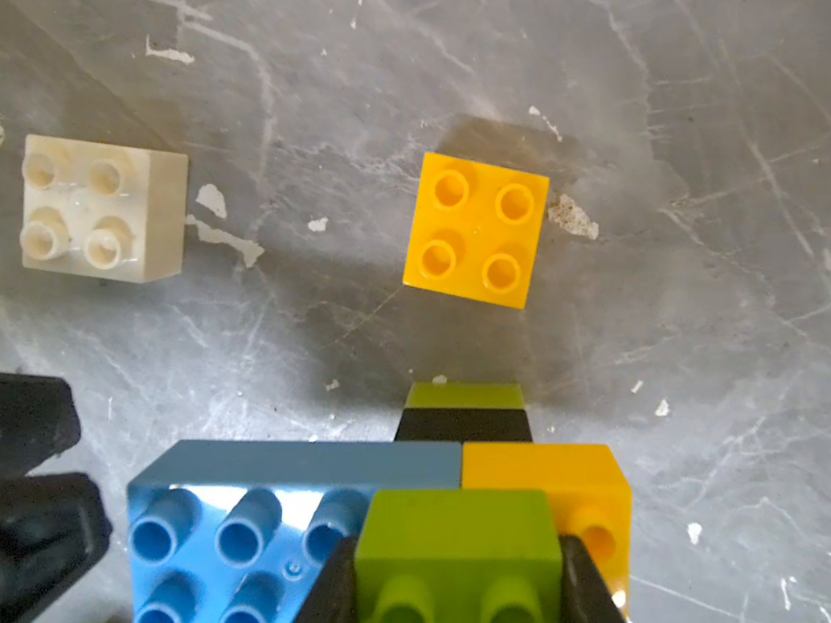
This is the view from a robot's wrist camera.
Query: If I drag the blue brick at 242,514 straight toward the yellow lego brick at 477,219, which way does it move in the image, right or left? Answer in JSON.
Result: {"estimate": "right"}
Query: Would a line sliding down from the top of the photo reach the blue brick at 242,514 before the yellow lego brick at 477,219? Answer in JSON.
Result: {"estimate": "no"}
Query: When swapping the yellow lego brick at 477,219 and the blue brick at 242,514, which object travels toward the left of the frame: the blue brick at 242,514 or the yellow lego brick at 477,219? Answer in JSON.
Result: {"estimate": "the yellow lego brick"}
